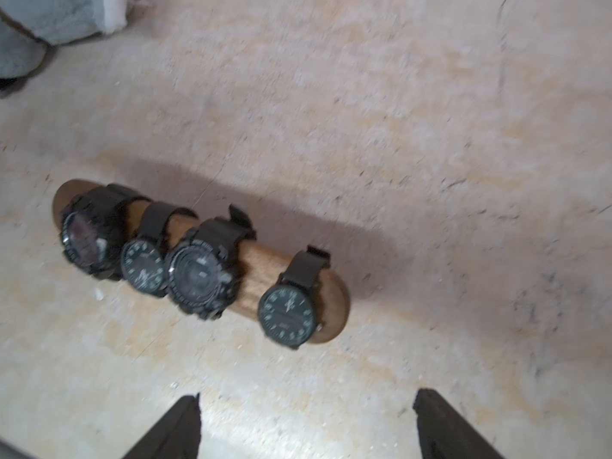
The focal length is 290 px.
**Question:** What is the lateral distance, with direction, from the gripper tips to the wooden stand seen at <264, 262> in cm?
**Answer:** 3.0 centimeters to the left.

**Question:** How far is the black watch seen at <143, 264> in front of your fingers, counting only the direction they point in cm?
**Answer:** 11.5 centimeters.

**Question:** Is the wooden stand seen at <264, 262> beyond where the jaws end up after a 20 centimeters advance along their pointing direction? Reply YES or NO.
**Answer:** NO.

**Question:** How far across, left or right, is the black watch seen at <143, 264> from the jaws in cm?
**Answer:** 11.5 centimeters to the left.

